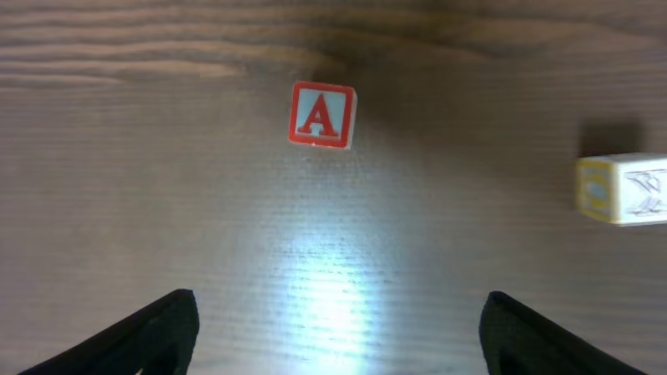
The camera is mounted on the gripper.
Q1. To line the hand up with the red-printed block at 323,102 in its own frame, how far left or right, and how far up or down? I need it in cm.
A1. Left: 0.6 cm / up: 3.7 cm.

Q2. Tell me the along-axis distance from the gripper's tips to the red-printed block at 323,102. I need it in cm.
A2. Approximately 9.3 cm.

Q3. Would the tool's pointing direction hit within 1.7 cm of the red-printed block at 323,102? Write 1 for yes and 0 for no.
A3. 0

